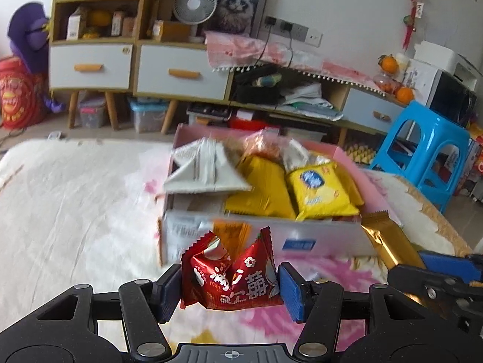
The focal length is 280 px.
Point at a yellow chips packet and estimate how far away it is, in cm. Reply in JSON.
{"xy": [320, 194], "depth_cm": 27.7}
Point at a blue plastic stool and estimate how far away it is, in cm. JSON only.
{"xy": [439, 132], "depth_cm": 86.3}
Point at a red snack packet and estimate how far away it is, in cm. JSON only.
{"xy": [217, 282], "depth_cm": 12.7}
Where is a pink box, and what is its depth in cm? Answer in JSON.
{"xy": [311, 237], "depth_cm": 24.8}
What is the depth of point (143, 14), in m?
0.841
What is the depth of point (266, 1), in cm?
103.9
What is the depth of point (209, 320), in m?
0.197
